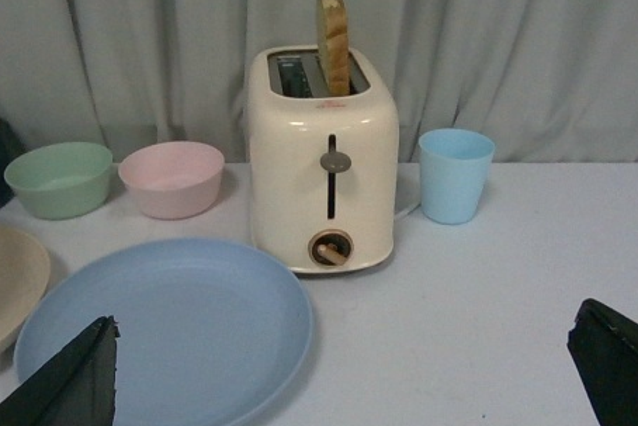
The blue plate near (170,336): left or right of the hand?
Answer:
Relative to the gripper, the blue plate is on the left.
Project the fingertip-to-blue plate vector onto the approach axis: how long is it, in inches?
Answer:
Looking down the gripper's axis, the fingertips are behind the blue plate by 10.2 in.
